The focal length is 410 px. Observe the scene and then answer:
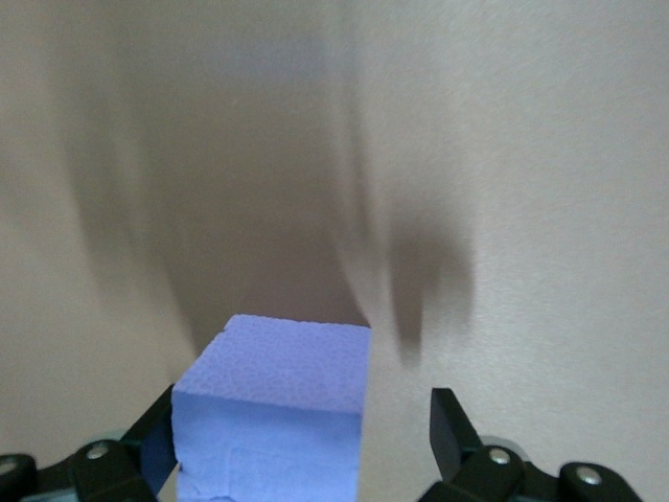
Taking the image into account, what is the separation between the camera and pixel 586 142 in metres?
0.143

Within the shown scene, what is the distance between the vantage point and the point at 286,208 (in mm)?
161

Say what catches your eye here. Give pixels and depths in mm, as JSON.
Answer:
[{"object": "purple block", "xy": [278, 403], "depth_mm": 118}]

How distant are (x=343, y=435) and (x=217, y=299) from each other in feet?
0.278

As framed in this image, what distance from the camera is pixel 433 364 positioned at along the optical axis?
170mm

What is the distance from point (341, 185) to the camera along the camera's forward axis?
15.6 centimetres

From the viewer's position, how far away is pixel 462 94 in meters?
0.143

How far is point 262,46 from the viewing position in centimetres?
14.7

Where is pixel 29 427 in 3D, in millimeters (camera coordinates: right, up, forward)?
(-156, -87, 203)

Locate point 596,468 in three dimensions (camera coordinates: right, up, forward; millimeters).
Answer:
(62, -51, 97)

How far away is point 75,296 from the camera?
181 millimetres

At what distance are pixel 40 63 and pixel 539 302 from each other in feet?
0.712

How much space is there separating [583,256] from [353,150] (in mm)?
96

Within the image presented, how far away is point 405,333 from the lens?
168mm

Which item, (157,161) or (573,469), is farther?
(157,161)

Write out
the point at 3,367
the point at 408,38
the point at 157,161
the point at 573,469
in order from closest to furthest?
the point at 573,469 → the point at 408,38 → the point at 157,161 → the point at 3,367

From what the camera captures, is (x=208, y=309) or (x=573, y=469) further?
(x=208, y=309)

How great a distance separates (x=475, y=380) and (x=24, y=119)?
214 mm
